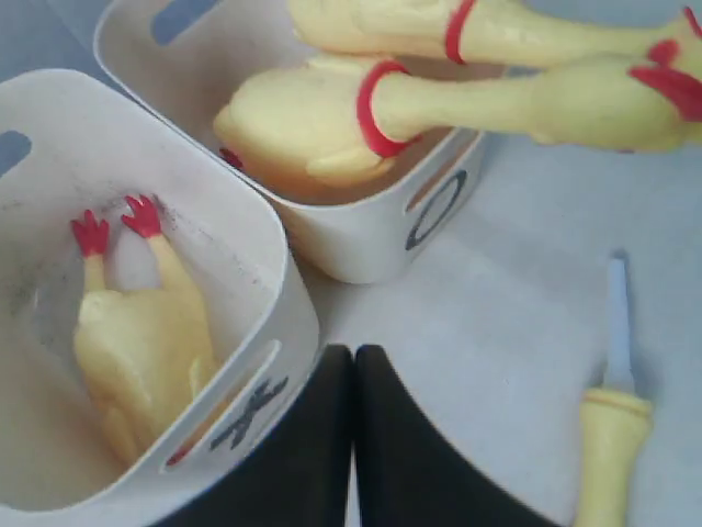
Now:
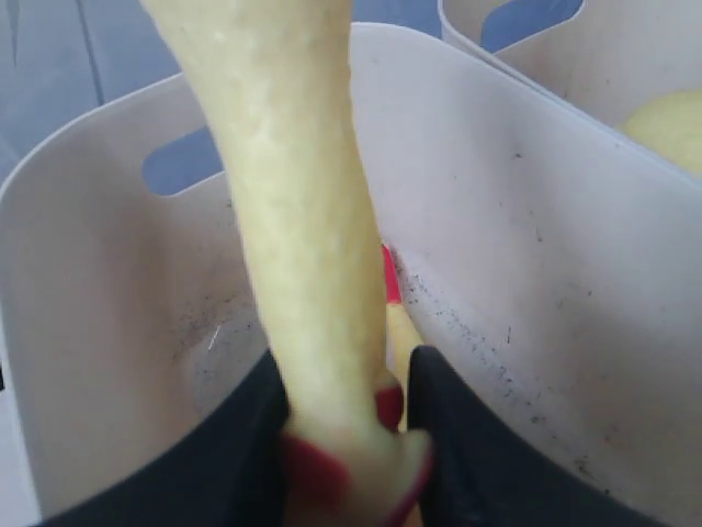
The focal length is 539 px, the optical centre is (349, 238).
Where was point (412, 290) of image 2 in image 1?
[174, 219]
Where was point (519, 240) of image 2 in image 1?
[194, 185]
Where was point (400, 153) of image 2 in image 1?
[112, 139]
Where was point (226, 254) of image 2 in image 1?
[20, 237]
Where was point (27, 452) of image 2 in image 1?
out of view
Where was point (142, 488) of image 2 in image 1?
on the gripper
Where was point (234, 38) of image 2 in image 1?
out of view
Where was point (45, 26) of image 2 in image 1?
out of view
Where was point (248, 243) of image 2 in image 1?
moved
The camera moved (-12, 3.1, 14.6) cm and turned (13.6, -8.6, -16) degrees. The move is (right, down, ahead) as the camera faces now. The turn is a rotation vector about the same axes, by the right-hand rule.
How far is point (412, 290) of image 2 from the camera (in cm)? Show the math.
Match in image 1: (174, 219)
Lens distortion: small
With the camera's turn undone = (174, 219) rotated by (-13.6, 8.6, 16) degrees = (252, 310)
Parallax in x = 252 − 412 = -160 px
Pixels from centre = 252 − 349 = -97 px
Depth = (focal length × move right − pixels from centre × move ahead) / parallax = (539 × (-12) − (-97) × 14.6) / (-160) = (-6468 − (-1416.2)) / (-160) = -5051.8 / (-160) = 31.6 cm
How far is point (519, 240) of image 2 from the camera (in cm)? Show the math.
Match in image 1: (194, 185)
Lens distortion: small
With the camera's turn undone = (194, 185) rotated by (-13.6, 8.6, 16) degrees = (280, 283)
Parallax in x = 280 − 519 = -239 px
Pixels from centre = 280 − 349 = -69 px
Depth = (focal length × move right − pixels from centre × move ahead) / parallax = (539 × (-12) − (-69) × 14.6) / (-239) = (-6468 − (-1007.4)) / (-239) = -5460.6 / (-239) = 22.8 cm
